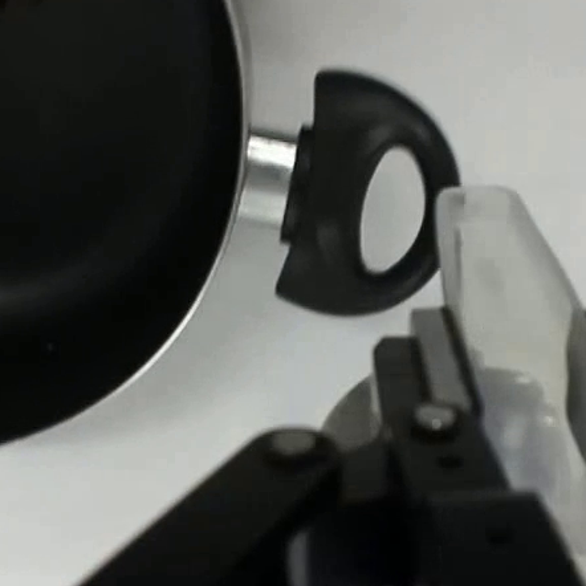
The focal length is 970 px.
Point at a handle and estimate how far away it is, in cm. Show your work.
Position in the image: (369, 119)
Edges: (340, 315), (396, 90)
Apparent size = √((396 − 340)² + (315 − 90)²) = 232 px
Real size ≈ 8.3 cm
Depth = focal length × real size / apparent size = 970 × 8.3 / 232 = 34.7 cm
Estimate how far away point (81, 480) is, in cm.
47.9
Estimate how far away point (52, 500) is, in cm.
48.3
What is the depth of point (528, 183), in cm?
44.0
